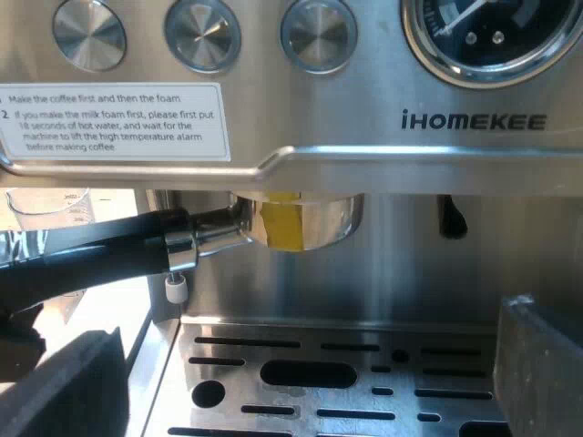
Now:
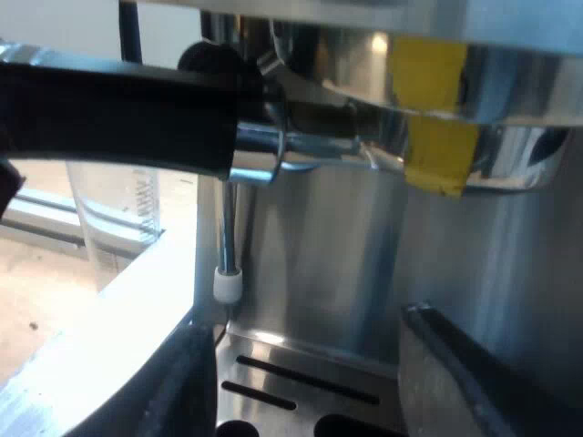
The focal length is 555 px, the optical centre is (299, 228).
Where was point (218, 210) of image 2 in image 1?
hidden
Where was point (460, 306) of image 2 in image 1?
[339, 269]
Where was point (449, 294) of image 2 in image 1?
[331, 263]
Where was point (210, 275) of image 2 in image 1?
[161, 288]
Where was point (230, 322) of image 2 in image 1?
[182, 315]
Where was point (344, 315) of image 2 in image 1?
[265, 292]
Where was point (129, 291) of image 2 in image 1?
[96, 310]
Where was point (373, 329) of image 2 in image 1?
[287, 297]
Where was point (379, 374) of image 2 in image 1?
[297, 326]
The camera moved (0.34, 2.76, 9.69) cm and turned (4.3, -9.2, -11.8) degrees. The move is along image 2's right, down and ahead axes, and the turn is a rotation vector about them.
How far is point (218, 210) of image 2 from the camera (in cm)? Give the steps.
Match in image 1: hidden, so can't triangulate
Estimated depth ≈ 23.8 cm
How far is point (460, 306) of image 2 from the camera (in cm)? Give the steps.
Match in image 1: (339, 269)
Lens distortion: small
With the camera's turn undone = (339, 269) rotated by (-4.3, 9.2, 11.8) degrees = (417, 329)
Shift in x = 417 − 460 = -43 px
Pixels from centre = 417 − 299 = 118 px
Depth = (focal length × move right − pixels from centre × move ahead) ÷ shift = (555 × 0.34 − 118 × 9.69) ÷ (-43) = (188.7 − 1143.42) ÷ (-43) = -954.72 ÷ (-43) = 22.2 cm
